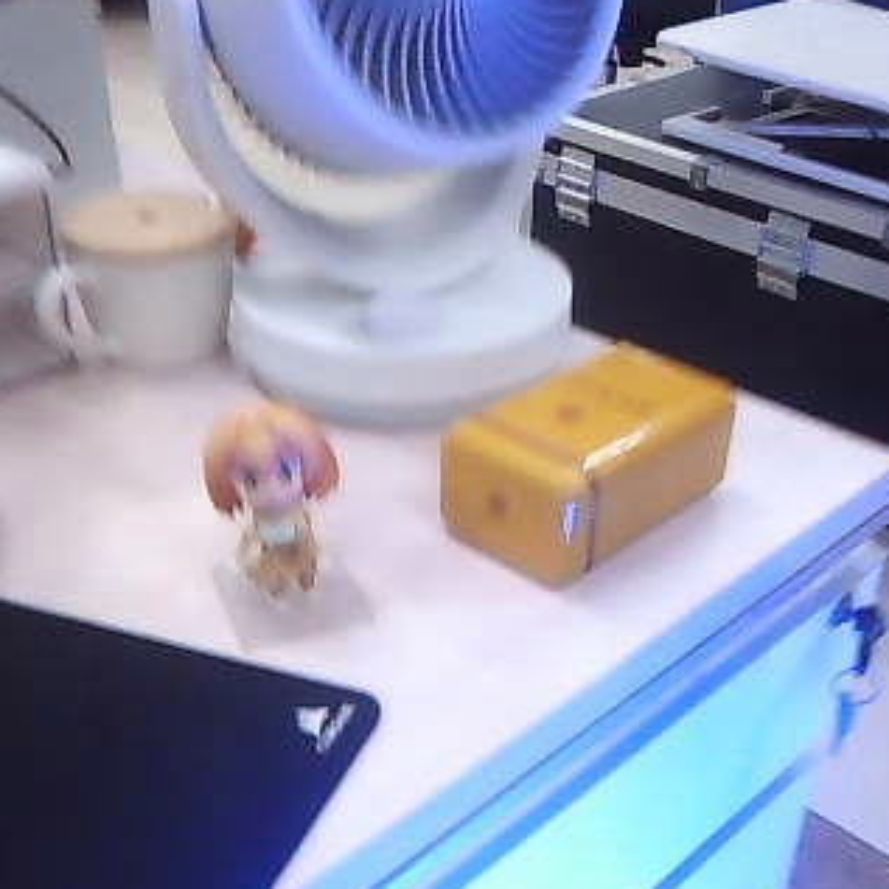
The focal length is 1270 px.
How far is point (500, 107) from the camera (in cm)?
64.6
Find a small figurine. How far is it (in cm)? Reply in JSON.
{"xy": [265, 458], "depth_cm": 52.7}
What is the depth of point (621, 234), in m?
2.10
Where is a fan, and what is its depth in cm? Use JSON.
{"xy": [422, 65], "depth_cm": 62.5}
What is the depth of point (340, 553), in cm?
62.1
